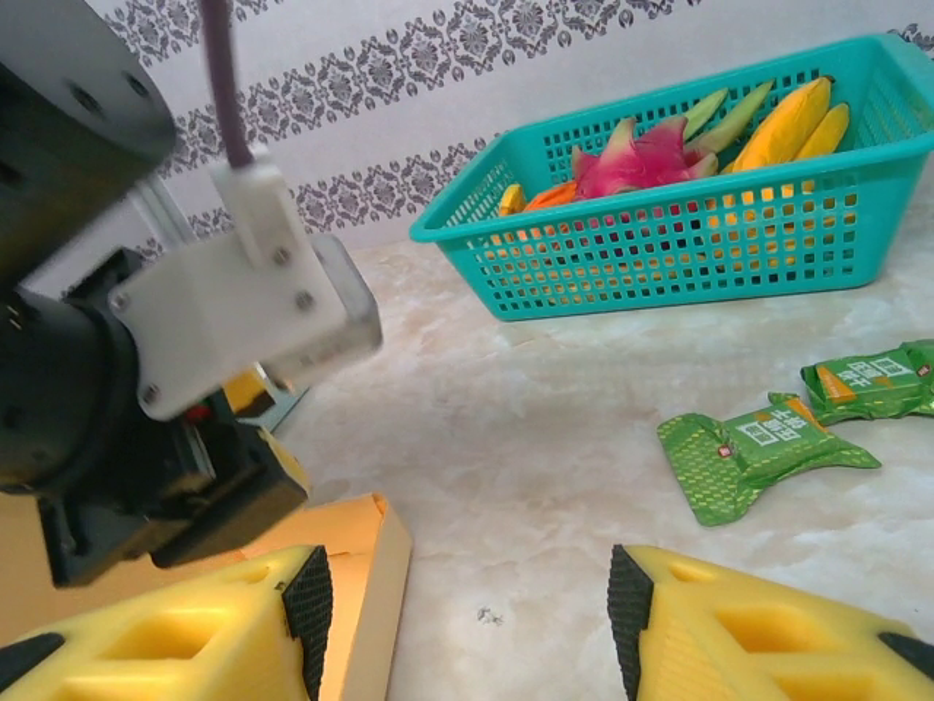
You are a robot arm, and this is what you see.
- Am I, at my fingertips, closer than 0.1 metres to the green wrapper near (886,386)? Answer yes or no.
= No.
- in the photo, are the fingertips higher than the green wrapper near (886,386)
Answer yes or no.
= No.
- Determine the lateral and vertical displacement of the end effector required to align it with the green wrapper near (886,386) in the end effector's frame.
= Right 0.207 metres, then down 0.062 metres.
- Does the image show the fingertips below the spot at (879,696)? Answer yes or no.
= No.
